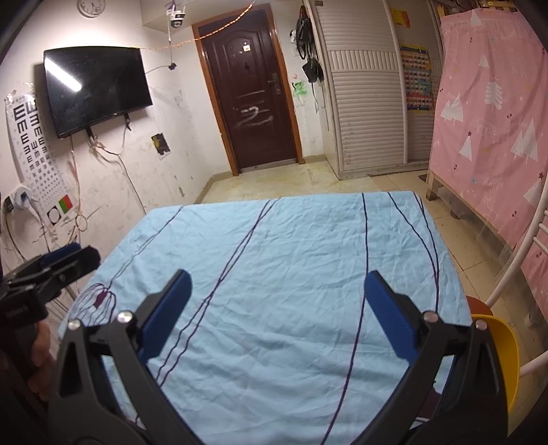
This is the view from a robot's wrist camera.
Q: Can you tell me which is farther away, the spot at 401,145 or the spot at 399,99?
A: spot at 401,145
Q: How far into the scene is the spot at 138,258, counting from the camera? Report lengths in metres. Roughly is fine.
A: 0.31
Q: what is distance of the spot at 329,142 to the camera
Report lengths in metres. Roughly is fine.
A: 1.96
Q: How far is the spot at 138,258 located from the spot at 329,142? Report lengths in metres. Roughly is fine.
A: 1.98
